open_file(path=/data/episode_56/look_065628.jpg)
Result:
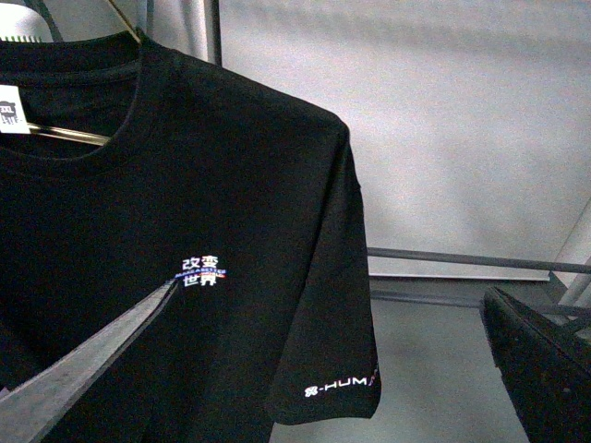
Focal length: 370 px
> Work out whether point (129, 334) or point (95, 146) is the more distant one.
point (95, 146)
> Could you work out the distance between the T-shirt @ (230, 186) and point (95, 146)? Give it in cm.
10.5
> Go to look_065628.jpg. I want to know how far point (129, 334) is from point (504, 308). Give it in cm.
8.8
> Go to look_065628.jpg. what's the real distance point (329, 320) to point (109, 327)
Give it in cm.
28.7
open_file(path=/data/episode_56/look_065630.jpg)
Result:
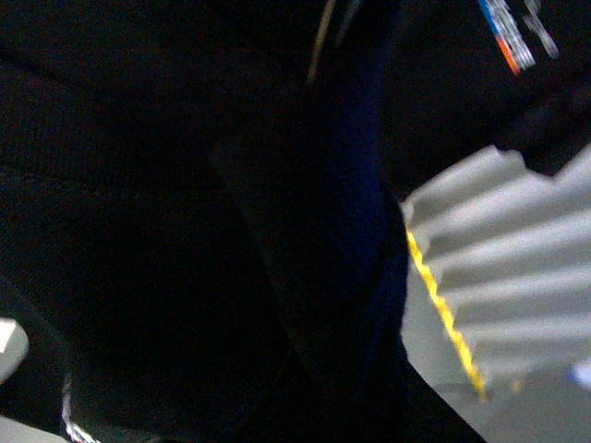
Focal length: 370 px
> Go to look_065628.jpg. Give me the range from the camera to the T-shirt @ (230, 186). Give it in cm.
29.8
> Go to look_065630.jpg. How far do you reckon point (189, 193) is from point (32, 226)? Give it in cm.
4.0
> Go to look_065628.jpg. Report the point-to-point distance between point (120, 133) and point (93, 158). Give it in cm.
2.7
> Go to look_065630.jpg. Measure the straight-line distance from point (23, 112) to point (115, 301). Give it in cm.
5.0
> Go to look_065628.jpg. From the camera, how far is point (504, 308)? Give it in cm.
9.1
